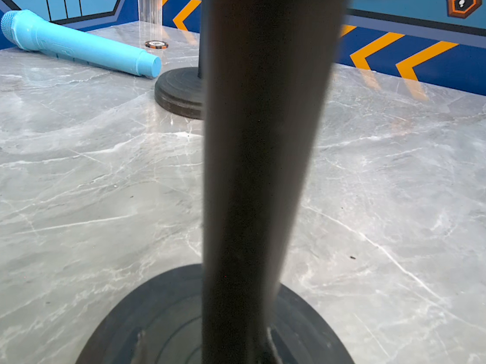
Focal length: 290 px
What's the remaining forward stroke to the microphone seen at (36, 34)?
0.373 meters
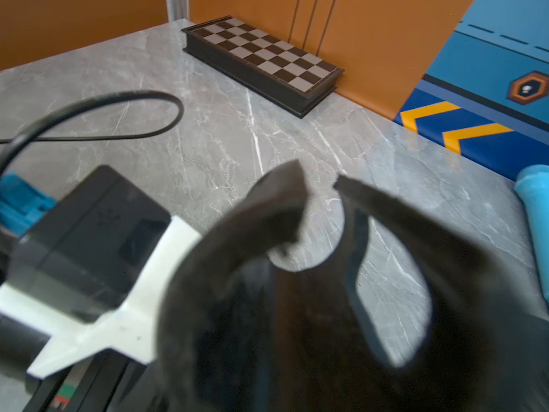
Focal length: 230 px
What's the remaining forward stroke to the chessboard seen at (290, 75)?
0.424 meters
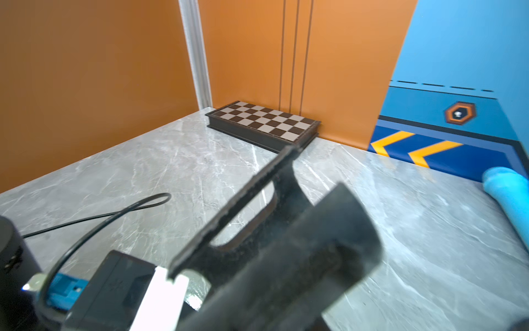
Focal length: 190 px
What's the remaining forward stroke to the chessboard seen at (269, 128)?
0.418 meters
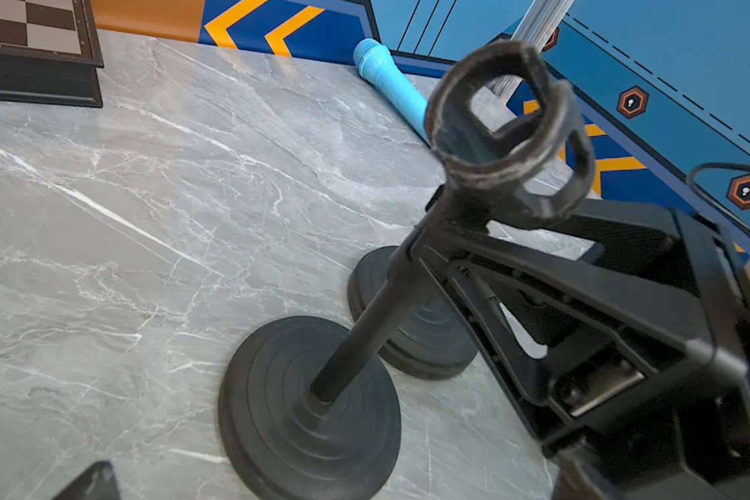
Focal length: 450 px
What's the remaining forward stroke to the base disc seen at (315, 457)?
0.098 meters
